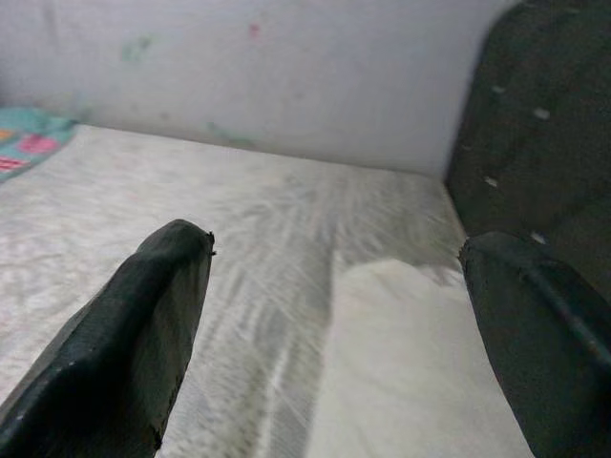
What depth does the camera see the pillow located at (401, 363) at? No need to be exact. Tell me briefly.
The pillow located at (401, 363) is at a depth of 45 cm.
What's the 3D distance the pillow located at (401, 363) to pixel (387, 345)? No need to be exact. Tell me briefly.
The estimated distance from pixel (387, 345) to the pillow located at (401, 363) is 4 cm.
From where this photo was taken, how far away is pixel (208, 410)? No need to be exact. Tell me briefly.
Relative to the camera, pixel (208, 410) sits at a depth of 52 cm.
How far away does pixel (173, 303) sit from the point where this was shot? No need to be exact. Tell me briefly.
The range from the camera to pixel (173, 303) is 7 cm.
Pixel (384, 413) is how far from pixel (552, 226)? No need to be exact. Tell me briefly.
Measured point to point, pixel (552, 226) and pixel (384, 413) are 42 cm apart.
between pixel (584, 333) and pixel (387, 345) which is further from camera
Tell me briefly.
Given pixel (584, 333) and pixel (387, 345), the farther one from the lens is pixel (387, 345).
